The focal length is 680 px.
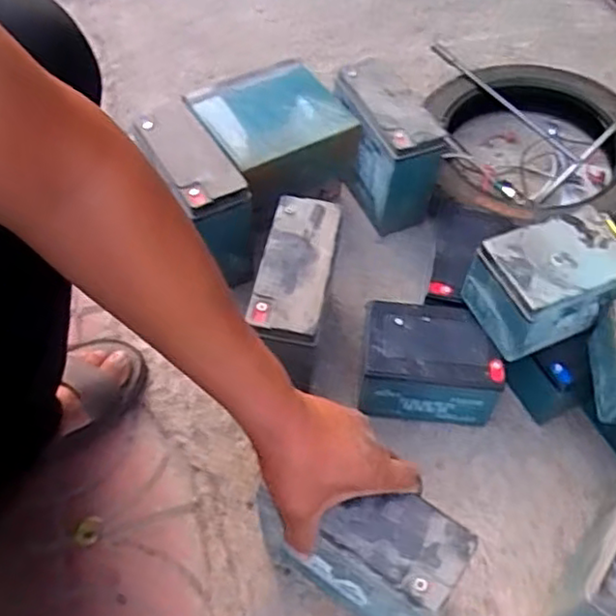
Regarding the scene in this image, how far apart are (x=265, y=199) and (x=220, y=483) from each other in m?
0.343

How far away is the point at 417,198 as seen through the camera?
90.2 centimetres

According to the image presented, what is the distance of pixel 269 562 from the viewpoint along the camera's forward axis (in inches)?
27.99

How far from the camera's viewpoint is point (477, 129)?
3.429 ft

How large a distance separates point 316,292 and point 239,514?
259 mm

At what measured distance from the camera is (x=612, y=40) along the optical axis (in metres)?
1.167

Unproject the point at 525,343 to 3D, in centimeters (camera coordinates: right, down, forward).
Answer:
(22.8, 3.7, 70.8)

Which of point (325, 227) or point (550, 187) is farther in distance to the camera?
point (550, 187)

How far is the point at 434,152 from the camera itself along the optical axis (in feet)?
2.692

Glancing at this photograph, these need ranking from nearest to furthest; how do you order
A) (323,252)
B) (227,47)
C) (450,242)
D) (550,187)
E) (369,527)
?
(369,527) < (323,252) < (450,242) < (550,187) < (227,47)

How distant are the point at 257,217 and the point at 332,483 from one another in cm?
44.5

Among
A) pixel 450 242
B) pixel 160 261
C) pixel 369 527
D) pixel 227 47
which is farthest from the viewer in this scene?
pixel 227 47

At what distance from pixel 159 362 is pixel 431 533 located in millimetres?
418

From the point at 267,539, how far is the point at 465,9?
3.300 feet

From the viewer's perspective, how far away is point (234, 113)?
0.844m

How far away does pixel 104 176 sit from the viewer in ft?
1.280

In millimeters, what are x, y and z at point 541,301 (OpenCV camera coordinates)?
(230, -7, 663)

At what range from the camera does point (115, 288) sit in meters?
0.434

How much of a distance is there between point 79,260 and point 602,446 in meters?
0.634

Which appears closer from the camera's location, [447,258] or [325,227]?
[325,227]

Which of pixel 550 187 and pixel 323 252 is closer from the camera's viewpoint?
pixel 323 252

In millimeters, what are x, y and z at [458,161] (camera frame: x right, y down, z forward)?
(218, -213, 962)

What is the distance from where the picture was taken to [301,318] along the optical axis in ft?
2.165
